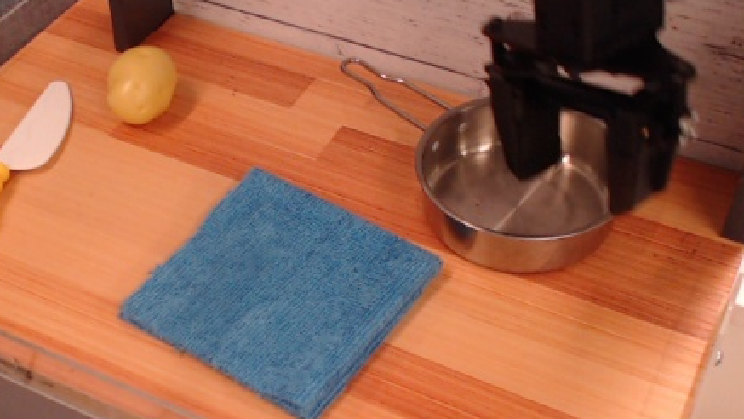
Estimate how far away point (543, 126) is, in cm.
46.0
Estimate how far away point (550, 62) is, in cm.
41.1
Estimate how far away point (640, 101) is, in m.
0.39
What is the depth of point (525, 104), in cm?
44.6
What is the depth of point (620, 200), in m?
0.42
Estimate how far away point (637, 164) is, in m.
0.40
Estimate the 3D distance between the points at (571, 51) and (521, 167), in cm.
7.1
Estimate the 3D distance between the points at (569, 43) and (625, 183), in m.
0.06
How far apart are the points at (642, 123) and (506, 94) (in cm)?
6.8
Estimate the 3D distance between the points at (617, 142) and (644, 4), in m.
0.06
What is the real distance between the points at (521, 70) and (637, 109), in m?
0.07
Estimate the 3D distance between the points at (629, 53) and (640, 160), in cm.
4.2
